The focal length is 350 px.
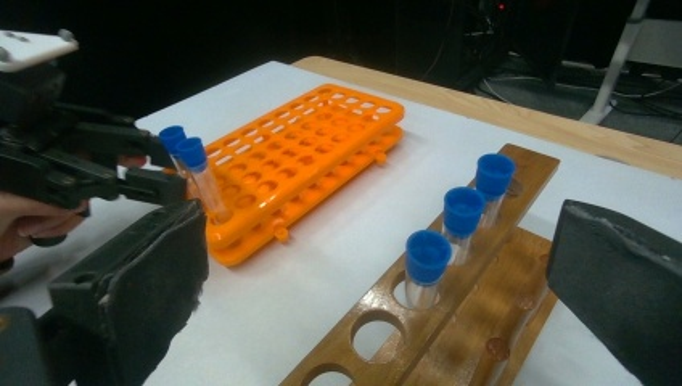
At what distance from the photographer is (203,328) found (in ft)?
0.82

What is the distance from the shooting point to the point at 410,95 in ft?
1.75

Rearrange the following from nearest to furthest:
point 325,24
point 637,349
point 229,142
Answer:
point 637,349 → point 229,142 → point 325,24

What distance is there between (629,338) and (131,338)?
93 millimetres

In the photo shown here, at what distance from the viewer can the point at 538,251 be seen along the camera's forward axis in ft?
0.82

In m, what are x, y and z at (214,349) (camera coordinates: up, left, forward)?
(-0.108, 0.086, 0.239)

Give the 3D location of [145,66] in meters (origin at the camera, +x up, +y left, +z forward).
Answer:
(0.362, 0.561, 1.001)

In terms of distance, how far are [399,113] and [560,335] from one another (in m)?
0.24

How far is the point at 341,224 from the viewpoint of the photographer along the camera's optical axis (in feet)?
1.04

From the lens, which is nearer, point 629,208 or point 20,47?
point 20,47

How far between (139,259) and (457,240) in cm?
12.6

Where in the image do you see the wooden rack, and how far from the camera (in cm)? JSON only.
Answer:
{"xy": [484, 322], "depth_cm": 21.6}

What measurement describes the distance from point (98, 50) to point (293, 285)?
3.136 feet

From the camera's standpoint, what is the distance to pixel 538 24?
5.286ft

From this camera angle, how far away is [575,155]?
1.159ft

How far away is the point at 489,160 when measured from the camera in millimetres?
163

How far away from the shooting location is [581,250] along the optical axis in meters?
0.08

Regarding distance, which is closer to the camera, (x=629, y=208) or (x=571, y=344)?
(x=571, y=344)
